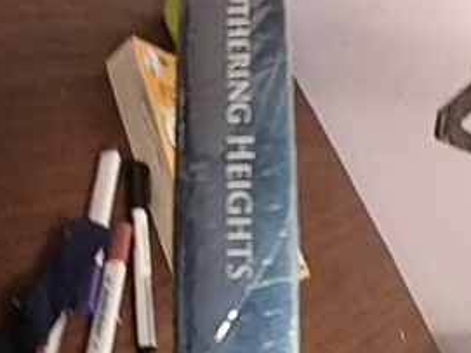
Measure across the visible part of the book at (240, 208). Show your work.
Actual size ≈ 1.8 cm
Edge pixels: (176, 211), (298, 207)
Size in the image = √((298 - 176)² + (211 - 207)²) = 122 px
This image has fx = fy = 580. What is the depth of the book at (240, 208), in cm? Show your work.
Distance from the camera = focal length × actual size / size in the image = 580 × 1.8 / 122 = 8.6 cm
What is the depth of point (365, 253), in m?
0.602
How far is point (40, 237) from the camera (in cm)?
32.8
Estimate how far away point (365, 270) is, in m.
0.584
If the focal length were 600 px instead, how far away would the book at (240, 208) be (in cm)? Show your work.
Distance from the camera = focal length × actual size / size in the image = 600 × 1.8 / 122 = 8.9 cm
